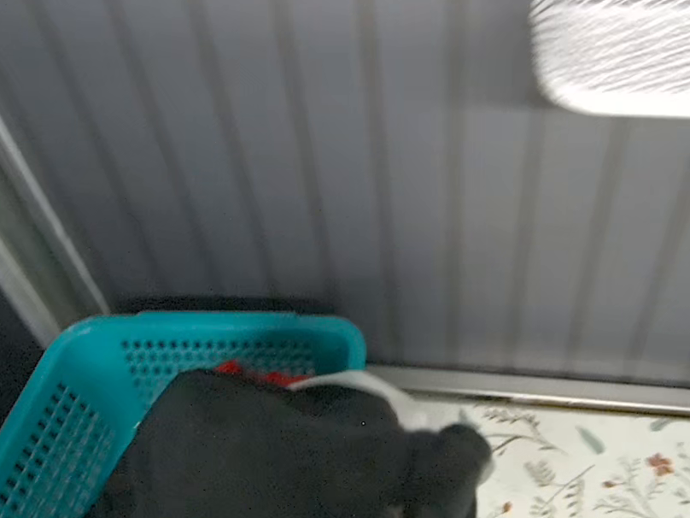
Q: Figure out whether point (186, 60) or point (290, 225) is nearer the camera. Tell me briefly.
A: Point (186, 60).
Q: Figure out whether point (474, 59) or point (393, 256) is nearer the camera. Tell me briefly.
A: Point (474, 59).
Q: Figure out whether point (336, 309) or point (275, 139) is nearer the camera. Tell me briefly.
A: Point (275, 139).
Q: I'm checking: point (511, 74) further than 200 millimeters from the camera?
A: Yes.
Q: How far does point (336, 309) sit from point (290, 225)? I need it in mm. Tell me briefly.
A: Somewhere around 104 millimeters.
